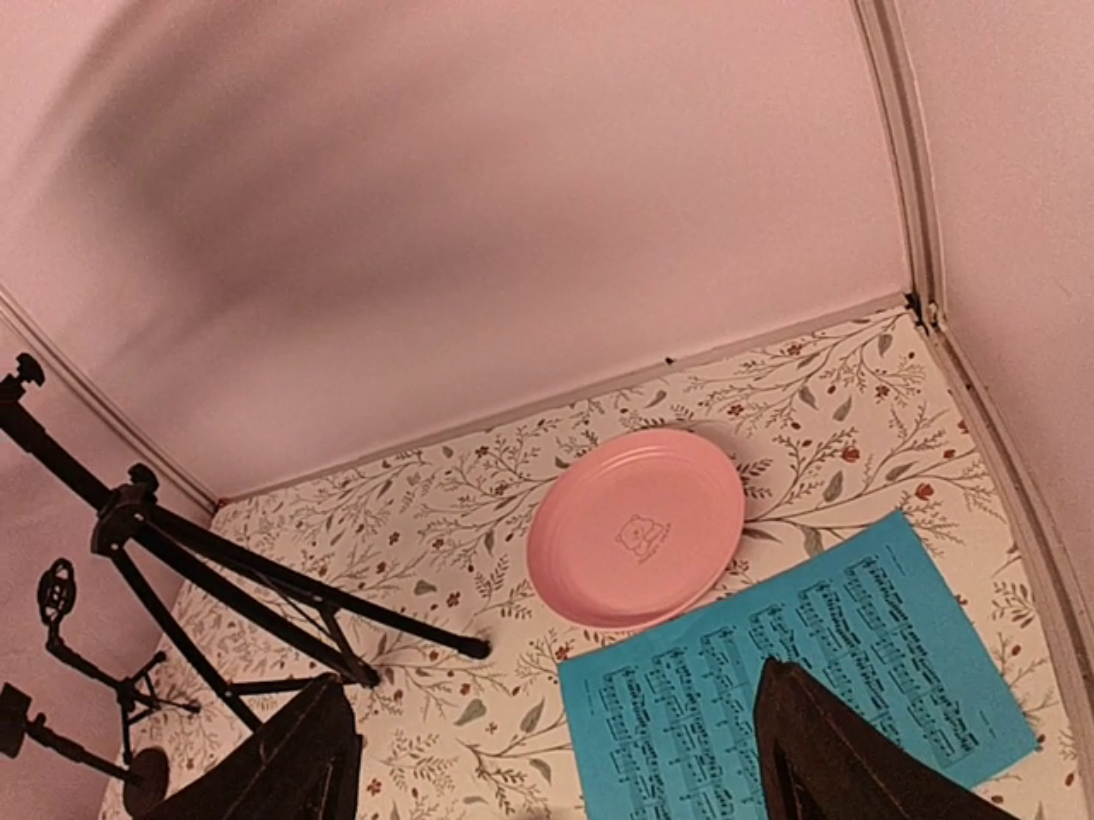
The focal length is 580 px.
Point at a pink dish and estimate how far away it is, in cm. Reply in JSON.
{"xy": [636, 530], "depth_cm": 49.2}
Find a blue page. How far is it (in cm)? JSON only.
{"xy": [867, 615], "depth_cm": 34.7}
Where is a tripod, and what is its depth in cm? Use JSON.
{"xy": [130, 516], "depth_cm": 32.7}
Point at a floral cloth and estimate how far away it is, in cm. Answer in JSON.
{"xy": [838, 422], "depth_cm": 46.6}
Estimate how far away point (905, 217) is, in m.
0.477
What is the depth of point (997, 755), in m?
0.235
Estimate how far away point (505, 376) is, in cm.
68.6
